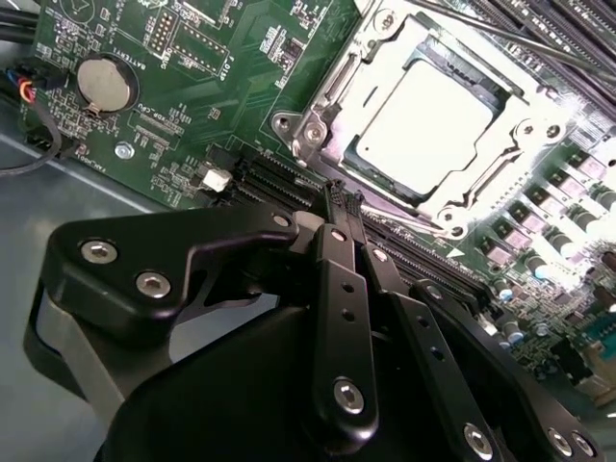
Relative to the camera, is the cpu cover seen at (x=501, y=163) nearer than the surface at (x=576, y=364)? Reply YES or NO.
YES.
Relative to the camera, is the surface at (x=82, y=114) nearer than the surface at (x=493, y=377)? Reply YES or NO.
NO.
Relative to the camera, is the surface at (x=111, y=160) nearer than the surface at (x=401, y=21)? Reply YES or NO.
NO.
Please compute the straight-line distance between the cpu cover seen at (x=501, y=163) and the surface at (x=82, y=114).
6.9 inches.
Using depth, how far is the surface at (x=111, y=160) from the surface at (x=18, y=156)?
1.3 inches.
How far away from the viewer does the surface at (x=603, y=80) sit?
5.5 inches.
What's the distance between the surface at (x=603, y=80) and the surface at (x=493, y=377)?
4.8 inches.
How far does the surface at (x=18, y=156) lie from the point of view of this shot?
6.1 inches.
